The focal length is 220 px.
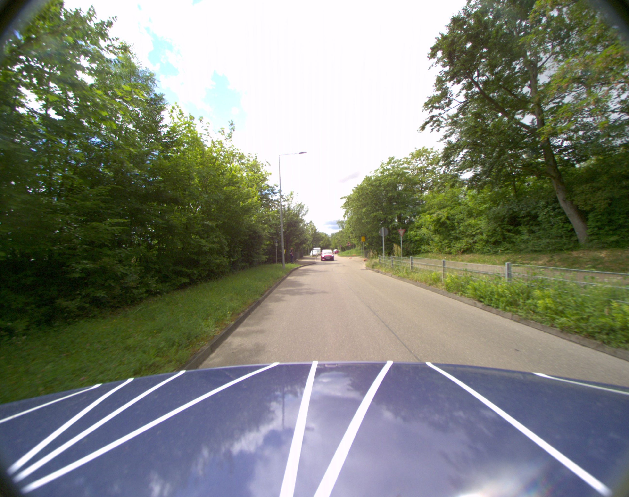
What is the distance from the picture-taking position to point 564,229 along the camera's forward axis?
1120 centimetres

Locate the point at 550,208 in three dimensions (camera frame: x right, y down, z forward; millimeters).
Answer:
(12000, -2166, 11315)

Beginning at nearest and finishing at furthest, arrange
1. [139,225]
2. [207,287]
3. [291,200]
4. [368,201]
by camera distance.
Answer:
[139,225], [207,287], [291,200], [368,201]

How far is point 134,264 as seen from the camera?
19.7 ft

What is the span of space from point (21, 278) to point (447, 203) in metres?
23.2

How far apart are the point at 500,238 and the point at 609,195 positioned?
517 centimetres

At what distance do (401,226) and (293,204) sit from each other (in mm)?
12786

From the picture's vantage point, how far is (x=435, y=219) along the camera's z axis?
1850 cm

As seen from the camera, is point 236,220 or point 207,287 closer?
point 207,287

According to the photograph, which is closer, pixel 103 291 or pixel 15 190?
pixel 15 190

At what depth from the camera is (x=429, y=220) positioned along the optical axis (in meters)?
22.4

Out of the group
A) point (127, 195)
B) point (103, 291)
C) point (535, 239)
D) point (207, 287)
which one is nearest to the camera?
point (103, 291)

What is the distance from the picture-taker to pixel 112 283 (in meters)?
5.40

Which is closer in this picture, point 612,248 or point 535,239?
point 612,248

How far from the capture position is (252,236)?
14.3m

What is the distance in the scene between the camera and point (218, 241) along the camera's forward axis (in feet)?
29.6

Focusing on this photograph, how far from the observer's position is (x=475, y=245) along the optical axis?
1626 centimetres

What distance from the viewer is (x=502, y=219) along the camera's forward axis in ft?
46.0

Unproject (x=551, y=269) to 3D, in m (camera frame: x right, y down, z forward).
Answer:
(10.75, 0.86, 10.08)

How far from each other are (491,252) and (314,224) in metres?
41.3

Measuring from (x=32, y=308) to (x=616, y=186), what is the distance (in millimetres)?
18830

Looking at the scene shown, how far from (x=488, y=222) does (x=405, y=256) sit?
34.2ft

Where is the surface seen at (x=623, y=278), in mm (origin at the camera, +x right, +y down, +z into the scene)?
(10432, 941, 7478)
